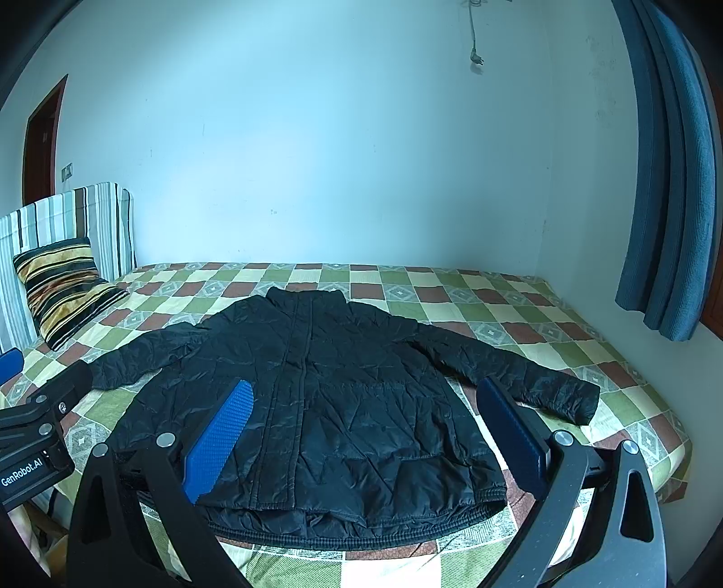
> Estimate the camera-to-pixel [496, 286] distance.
35.7 inches
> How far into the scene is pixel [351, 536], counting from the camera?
8.2 inches
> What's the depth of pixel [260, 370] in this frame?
17.6 inches
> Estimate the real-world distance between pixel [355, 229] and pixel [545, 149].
34.5 inches
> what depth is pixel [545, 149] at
32.9 inches
